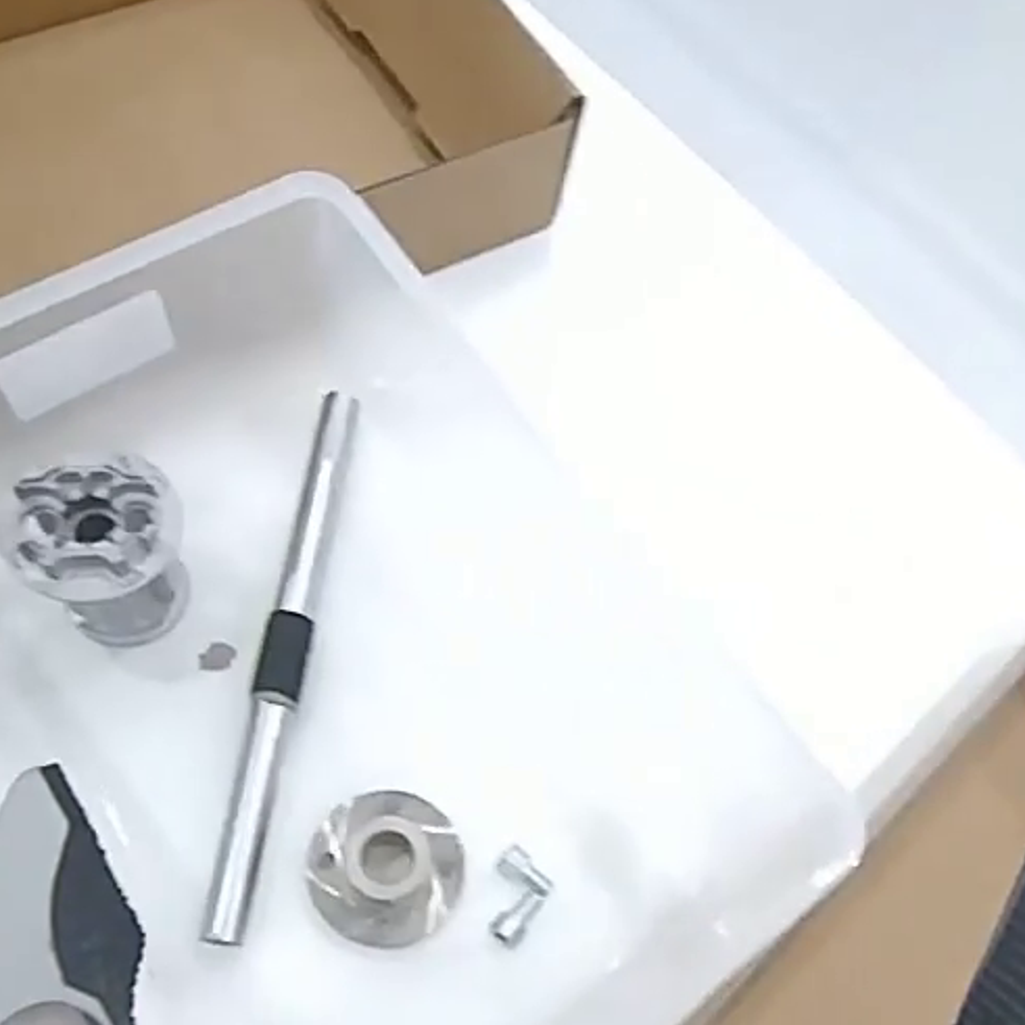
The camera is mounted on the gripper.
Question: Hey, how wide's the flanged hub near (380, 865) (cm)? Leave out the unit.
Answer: 5.4

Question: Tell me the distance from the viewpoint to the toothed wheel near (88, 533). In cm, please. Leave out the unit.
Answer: 33.1

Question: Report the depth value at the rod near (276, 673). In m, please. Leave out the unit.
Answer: 0.353

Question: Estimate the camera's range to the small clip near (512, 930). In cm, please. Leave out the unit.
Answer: 35.4

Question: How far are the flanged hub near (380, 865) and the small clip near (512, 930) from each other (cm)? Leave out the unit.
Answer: 5.1

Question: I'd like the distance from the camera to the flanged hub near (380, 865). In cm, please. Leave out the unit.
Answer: 34.9

